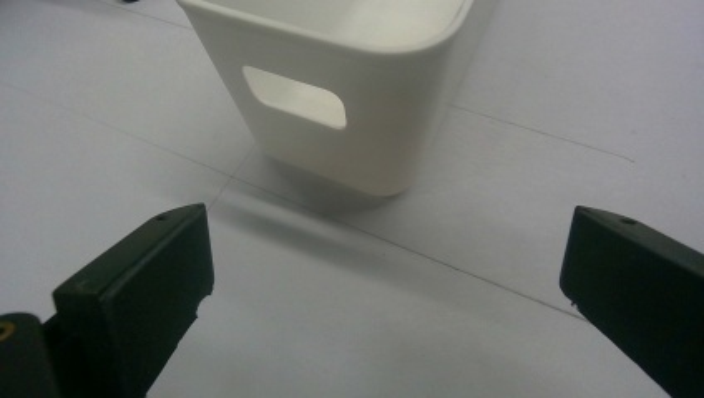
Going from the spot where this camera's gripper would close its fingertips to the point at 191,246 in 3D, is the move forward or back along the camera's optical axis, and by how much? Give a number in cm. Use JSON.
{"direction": "back", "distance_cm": 3.2}

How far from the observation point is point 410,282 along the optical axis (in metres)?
0.16

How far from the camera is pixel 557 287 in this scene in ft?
0.52

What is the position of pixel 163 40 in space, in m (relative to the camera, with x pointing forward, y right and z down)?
(0.250, -0.131, -0.110)

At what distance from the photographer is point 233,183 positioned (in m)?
0.19

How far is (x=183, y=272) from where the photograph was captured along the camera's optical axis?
7.7 cm

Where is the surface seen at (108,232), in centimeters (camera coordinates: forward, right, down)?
(18.0, -12.2, 1.7)

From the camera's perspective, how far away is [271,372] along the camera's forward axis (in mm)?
147

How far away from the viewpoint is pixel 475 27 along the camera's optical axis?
241 mm

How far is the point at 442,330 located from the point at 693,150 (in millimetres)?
167

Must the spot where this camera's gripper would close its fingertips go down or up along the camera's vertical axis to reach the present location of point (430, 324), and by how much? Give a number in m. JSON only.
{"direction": "down", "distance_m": 0.047}

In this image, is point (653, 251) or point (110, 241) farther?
point (110, 241)

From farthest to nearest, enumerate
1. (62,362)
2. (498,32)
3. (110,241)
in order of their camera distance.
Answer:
(498,32)
(110,241)
(62,362)

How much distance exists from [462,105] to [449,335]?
5.07 inches

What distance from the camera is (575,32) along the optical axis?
235 millimetres

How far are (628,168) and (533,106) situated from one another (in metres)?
0.06

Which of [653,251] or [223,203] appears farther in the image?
[223,203]

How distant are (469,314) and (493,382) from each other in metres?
0.03

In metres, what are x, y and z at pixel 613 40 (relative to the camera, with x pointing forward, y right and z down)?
(0.231, 0.169, -0.102)

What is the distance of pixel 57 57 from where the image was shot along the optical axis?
9.69 inches

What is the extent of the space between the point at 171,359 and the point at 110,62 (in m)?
0.20

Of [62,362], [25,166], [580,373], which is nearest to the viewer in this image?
[62,362]

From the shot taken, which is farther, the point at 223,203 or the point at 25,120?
the point at 25,120

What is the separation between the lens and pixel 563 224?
0.565ft

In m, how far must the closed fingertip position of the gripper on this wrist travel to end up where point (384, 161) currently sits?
0.04

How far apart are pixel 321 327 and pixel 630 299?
11.2 cm

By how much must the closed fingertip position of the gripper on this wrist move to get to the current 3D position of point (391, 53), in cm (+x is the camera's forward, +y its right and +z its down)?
(-1.9, 0.1, -4.4)
